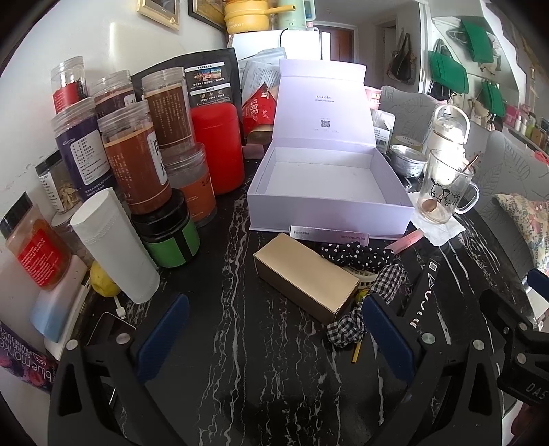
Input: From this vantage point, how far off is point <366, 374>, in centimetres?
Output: Approx. 14.6 centimetres
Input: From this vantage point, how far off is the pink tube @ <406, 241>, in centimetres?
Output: Approx. 24.7 centimetres
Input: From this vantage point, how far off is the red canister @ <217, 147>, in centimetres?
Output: Approx. 30.3 centimetres
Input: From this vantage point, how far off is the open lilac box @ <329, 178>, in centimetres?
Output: Approx. 38.6 centimetres
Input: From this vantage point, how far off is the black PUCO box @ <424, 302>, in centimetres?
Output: Approx. 16.6 centimetres
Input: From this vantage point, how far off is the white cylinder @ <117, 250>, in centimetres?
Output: Approx. 16.4 centimetres
